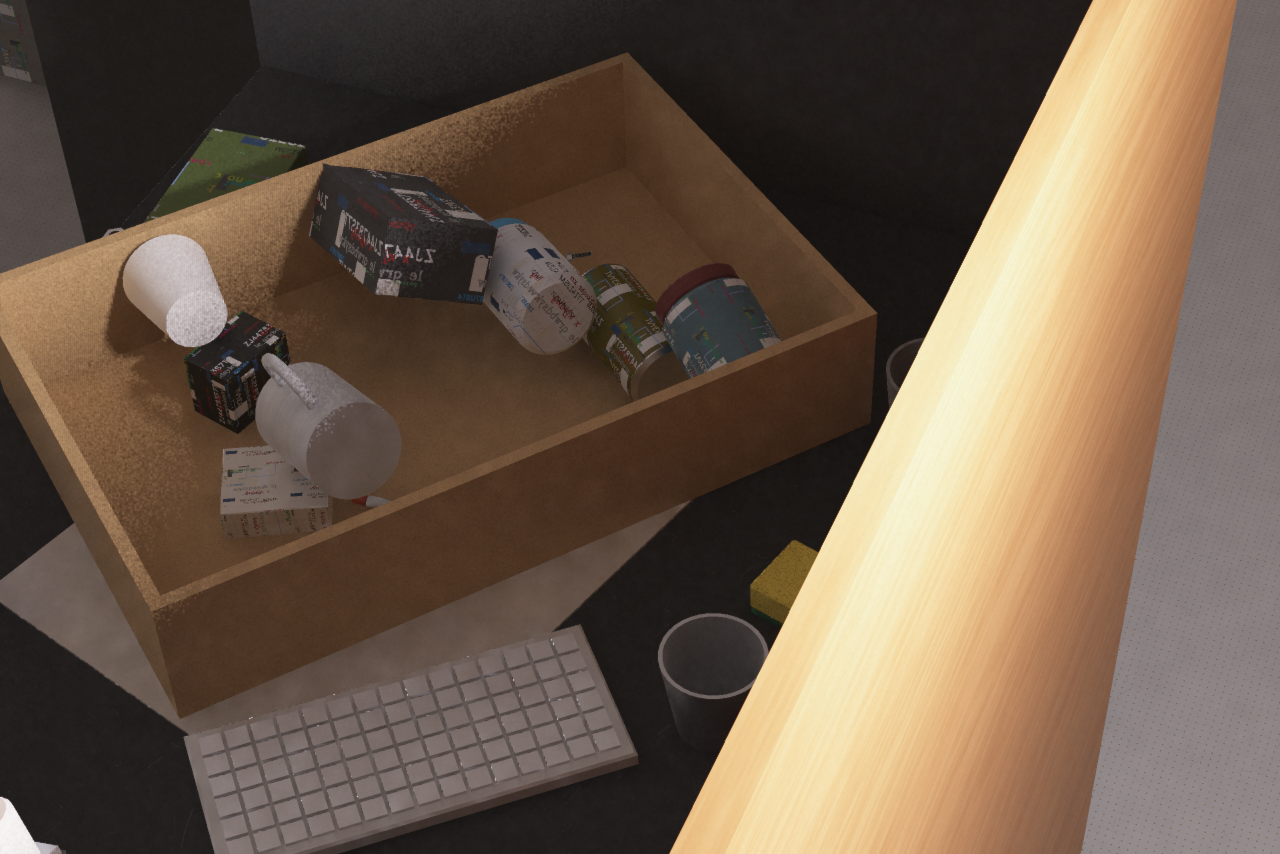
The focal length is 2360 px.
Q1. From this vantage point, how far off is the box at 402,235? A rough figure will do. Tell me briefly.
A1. Maybe 1.9 metres.

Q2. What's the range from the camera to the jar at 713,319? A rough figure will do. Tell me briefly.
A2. 1.8 metres, roughly.

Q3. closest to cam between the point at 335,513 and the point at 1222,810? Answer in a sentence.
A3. I'd say the point at 335,513.

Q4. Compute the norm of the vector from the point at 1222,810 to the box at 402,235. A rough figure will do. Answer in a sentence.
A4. My estimate is 1.3 metres.

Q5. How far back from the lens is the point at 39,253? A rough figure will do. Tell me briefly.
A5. Approximately 3.4 metres.

